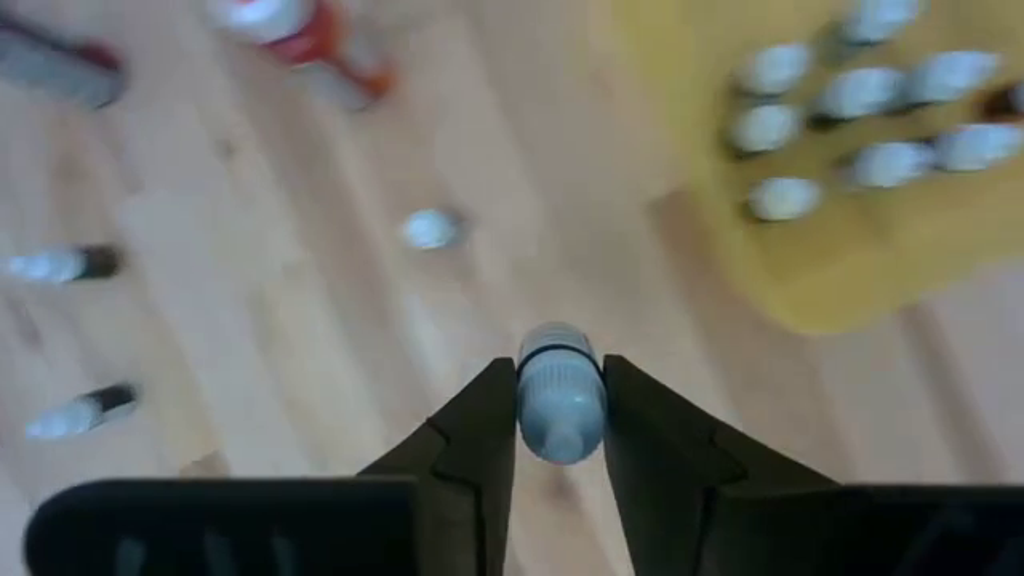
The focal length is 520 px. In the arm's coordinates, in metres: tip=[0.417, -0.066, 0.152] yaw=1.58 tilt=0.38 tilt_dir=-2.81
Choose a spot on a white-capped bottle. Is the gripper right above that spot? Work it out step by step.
White-capped bottle: at (428, 229)
Spot straight below the gripper: (564, 383)
Error right in the picture ≈ -0.064 m
Error up in the picture ≈ 0.049 m
Picture right, in the arm's axes = (cos(yaw), sin(yaw)) = (cos(1.58), sin(1.58)) = (-0.009, 1.000)
Picture up, in the arm's axes = (-sin(yaw), cos(yaw)) = (-1.000, -0.009)
Move = error right · picture right + error up · picture up = -0.064 · (-0.009, 1.000) + 0.049 · (-1.000, -0.009) = (-0.048, -0.064) m
New position = tip + move = (0.417, -0.066) + (-0.048, -0.064) = (0.369, -0.130) m
Length of the move = √((-0.048)² + (-0.064)²) = 0.080 m
Lined up (within 0.02 m)? 0.080 ≥ 0.02, so no
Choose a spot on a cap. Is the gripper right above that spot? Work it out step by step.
Cap: at (559, 436)
Spot straight below the gripper: (564, 383)
Error right in the picture ≈ 0.000 m
Error up in the picture ≈ -0.006 m
Picture right, in the arm's axes = (cos(yaw), sin(yaw)) = (cos(1.58), sin(1.58)) = (-0.009, 1.000)
Picture up, in the arm's axes = (-sin(yaw), cos(yaw)) = (-1.000, -0.009)
Move = error right · picture right + error up · picture up = 0.000 · (-0.009, 1.000) + (-0.006) · (-1.000, -0.009) = (0.006, 0.000) m
New position = tip + move = (0.417, -0.066) + (0.006, 0.000) = (0.423, -0.066) m
Length of the move = √(0.006² + 0.000²) = 0.006 m
Lined up (within 0.02 m)? 0.006 < 0.02, so yes
